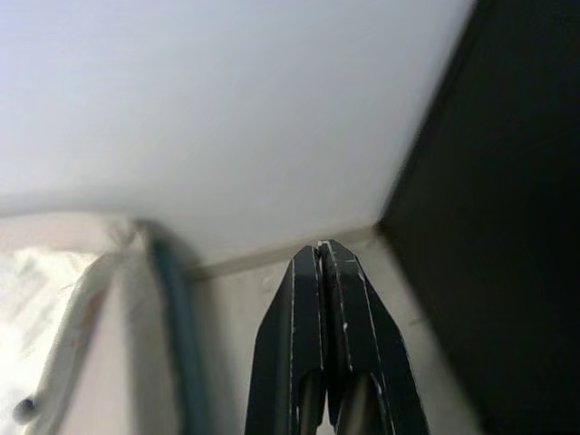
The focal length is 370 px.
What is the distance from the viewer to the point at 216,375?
77.6 centimetres

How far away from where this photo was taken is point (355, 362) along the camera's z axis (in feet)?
0.21

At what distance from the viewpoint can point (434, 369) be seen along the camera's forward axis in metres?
0.80

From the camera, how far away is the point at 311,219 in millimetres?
812

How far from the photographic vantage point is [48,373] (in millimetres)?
332

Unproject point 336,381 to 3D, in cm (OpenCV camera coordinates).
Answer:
(0.8, 3.0, 6.8)

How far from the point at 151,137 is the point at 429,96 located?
43.2cm

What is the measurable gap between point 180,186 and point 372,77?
1.099 feet

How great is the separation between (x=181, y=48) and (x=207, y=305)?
1.936 feet

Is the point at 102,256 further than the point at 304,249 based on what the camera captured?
Yes

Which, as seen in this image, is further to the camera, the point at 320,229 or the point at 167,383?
the point at 320,229

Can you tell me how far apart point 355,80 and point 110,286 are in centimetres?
42.3

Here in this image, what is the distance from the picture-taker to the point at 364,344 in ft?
0.22

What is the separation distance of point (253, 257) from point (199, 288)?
0.481 feet

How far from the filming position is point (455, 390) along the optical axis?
789mm

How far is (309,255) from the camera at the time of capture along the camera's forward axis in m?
0.09

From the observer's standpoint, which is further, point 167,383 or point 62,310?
point 167,383

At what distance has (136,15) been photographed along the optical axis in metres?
0.36

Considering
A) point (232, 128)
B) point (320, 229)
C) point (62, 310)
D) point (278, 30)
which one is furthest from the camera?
point (320, 229)

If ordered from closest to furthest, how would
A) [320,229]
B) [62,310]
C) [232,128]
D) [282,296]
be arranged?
[282,296]
[62,310]
[232,128]
[320,229]

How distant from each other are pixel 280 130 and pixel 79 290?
13.31 inches

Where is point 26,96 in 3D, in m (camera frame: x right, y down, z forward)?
(-0.292, -0.133, 0.397)

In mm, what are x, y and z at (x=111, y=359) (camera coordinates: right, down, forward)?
(-198, 153, 396)
